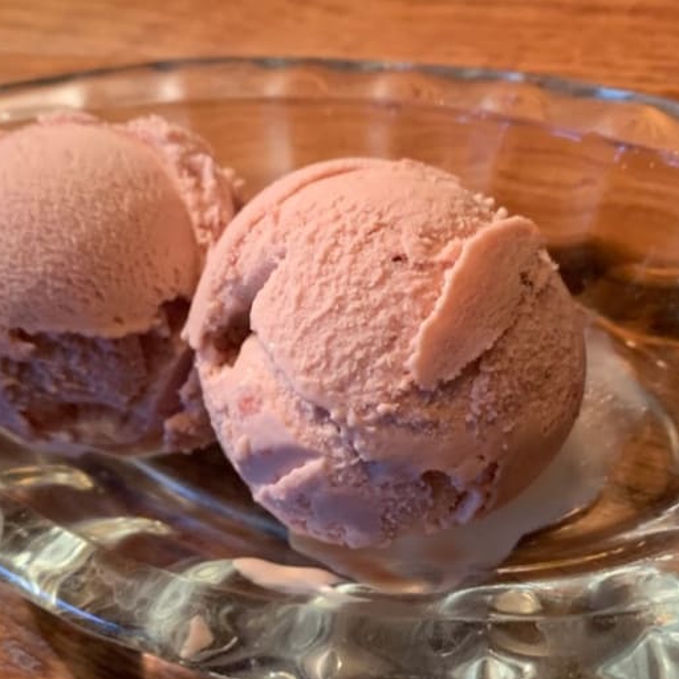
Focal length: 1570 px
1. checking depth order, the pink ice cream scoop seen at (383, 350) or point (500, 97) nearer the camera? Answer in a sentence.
Looking at the pink ice cream scoop seen at (383, 350) and point (500, 97), the camera sits closer to the pink ice cream scoop seen at (383, 350).
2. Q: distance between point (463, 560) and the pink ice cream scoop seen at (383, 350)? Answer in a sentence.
The segment joining point (463, 560) and the pink ice cream scoop seen at (383, 350) has a length of 3.7 cm.
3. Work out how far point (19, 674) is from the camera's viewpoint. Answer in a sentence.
From the look of it, point (19, 674) is 22.5 cm from the camera.
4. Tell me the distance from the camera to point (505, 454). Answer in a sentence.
Seen from the camera, point (505, 454) lies at a depth of 21.9 cm.
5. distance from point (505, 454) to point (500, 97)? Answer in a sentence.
distance from point (505, 454) to point (500, 97) is roughly 8.5 cm
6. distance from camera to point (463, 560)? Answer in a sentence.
Point (463, 560) sits 23.1 cm from the camera.
